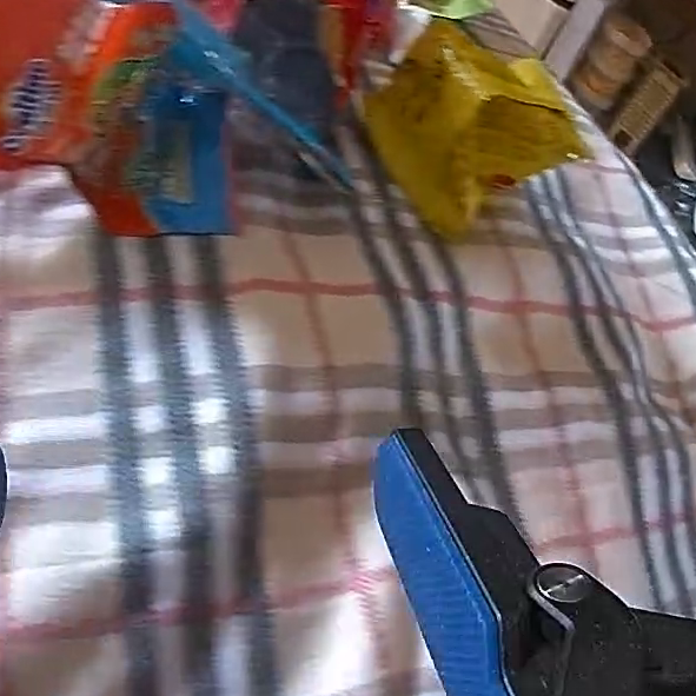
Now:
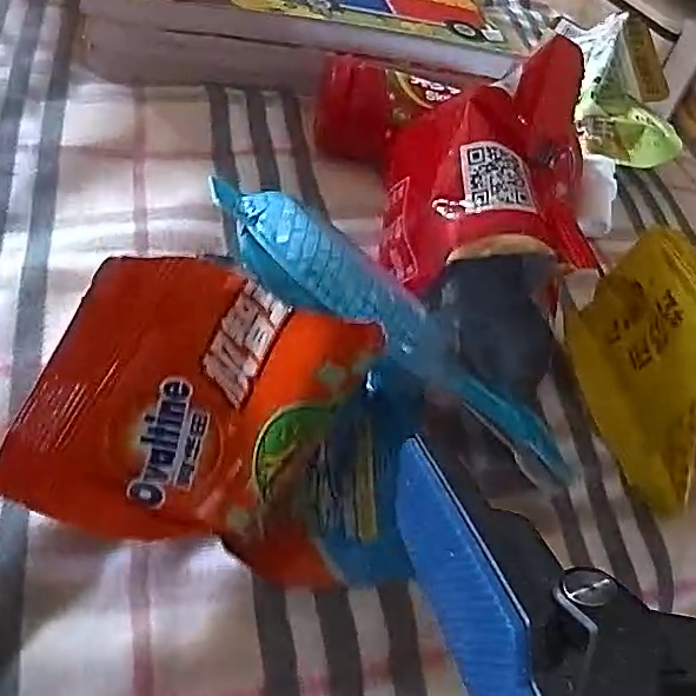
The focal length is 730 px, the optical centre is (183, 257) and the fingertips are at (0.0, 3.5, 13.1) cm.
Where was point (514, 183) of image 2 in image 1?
out of view
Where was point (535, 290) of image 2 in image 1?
[321, 46]
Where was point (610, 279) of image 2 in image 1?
[402, 66]
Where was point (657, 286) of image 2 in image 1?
[431, 58]
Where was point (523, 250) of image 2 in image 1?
out of view
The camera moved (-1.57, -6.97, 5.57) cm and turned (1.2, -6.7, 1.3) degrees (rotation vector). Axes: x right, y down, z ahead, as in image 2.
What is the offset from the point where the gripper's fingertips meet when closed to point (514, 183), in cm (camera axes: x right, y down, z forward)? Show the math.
Same point in image 1: out of view, so can't triangulate
Estimated depth ≈ 14.2 cm
Right of the camera ≈ 7.0 cm
Down from the camera ≈ -1.6 cm
Offset = (right, down, depth) − fingertips = (7.0, -1.6, 14.2) − (0.0, 3.5, 13.1) = (7.0, -5.1, 1.1) cm
Would closing now pinch that exact spot? no
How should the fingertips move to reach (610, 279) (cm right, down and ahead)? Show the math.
Same point in image 1: (402, 66)
Lens distortion: too large to triangulate
Estimated depth ≈ 17.2 cm
Right of the camera ≈ 11.5 cm
Down from the camera ≈ 0.6 cm
Offset = (right, down, depth) − fingertips = (11.5, 0.6, 17.2) − (0.0, 3.5, 13.1) = (11.5, -2.9, 4.1) cm
Would closing now pinch that exact spot? no
